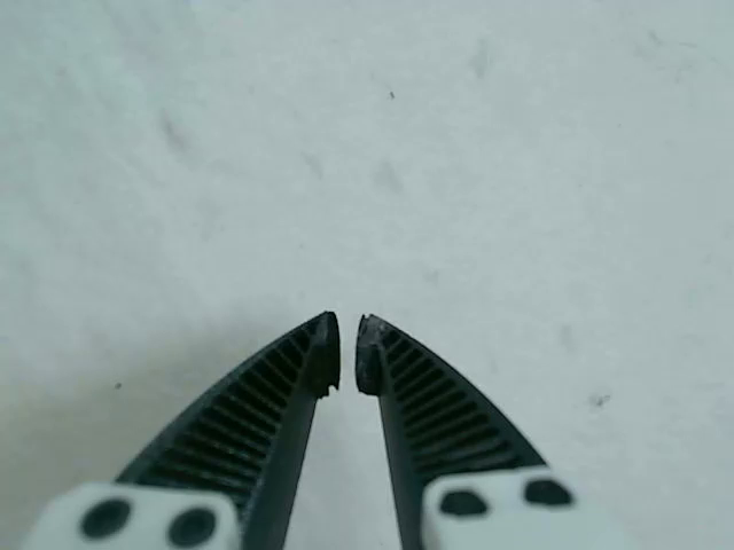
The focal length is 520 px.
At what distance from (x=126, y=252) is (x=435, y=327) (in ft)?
0.295

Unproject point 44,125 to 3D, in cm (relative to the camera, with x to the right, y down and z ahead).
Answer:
(-8.6, -3.9, 14.3)

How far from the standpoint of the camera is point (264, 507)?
0.084 meters

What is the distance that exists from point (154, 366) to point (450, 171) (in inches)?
4.12

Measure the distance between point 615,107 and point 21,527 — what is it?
8.57 inches

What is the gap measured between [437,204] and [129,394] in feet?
0.339

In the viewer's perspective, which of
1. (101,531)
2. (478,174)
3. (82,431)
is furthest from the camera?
(478,174)

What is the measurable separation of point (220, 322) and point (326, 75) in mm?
83

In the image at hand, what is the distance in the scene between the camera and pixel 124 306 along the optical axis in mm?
139

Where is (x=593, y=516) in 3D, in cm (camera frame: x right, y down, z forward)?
(3.2, 3.4, 7.2)

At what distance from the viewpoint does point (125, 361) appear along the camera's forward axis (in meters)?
0.137

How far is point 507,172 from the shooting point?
0.561ft

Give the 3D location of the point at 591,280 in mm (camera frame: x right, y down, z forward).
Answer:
(75, 4, 171)

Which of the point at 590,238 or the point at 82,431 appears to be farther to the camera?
the point at 590,238

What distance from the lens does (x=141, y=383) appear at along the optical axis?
137mm

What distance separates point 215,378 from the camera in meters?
0.141

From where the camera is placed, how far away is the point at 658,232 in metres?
0.180

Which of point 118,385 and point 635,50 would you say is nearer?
point 118,385

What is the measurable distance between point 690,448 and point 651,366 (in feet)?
0.096

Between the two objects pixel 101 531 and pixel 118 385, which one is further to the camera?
pixel 118 385

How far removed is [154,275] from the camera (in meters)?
0.142

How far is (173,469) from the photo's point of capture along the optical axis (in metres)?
0.084

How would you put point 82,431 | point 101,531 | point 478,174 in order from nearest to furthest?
point 101,531
point 82,431
point 478,174
